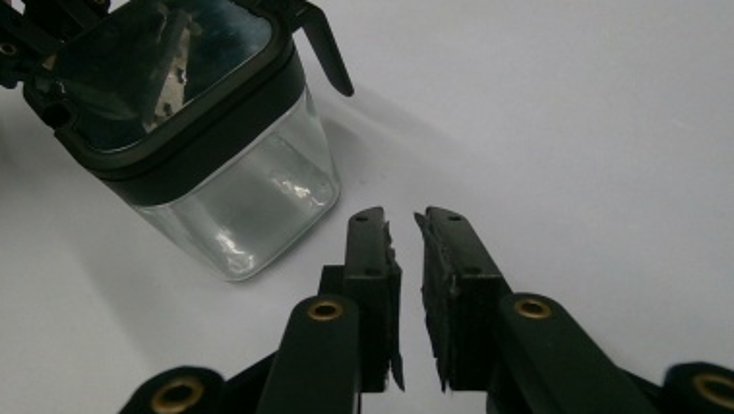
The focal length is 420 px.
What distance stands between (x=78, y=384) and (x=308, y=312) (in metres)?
0.154

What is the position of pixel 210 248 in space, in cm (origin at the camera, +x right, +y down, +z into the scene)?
(-5.8, 1.6, 15.6)

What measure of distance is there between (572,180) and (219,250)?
0.493 ft

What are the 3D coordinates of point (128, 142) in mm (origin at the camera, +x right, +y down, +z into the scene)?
(-64, -17, 112)

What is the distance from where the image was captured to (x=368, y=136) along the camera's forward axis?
0.215m

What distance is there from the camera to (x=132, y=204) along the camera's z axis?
125 mm

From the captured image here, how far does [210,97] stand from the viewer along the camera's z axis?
117mm

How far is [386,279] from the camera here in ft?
0.254

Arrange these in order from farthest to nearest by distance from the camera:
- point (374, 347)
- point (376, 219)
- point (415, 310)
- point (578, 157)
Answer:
1. point (578, 157)
2. point (415, 310)
3. point (376, 219)
4. point (374, 347)

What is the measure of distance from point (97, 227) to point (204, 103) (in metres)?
0.137

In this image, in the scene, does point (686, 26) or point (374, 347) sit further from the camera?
point (686, 26)

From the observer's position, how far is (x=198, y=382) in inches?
2.37

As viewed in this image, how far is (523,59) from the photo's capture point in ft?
0.745

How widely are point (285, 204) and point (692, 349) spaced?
0.154 meters

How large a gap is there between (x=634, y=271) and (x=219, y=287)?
6.61 inches

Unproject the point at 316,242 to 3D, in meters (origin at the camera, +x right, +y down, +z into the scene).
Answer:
(-0.022, 0.016, 0.187)

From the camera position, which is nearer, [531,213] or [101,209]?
[531,213]

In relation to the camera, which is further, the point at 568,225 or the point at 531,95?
the point at 531,95

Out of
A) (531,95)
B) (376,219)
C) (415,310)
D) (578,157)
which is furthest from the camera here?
(531,95)

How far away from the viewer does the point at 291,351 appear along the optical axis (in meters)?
0.062

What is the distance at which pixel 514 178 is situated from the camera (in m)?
0.189

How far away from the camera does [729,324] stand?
0.470ft

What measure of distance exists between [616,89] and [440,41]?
9.7 centimetres
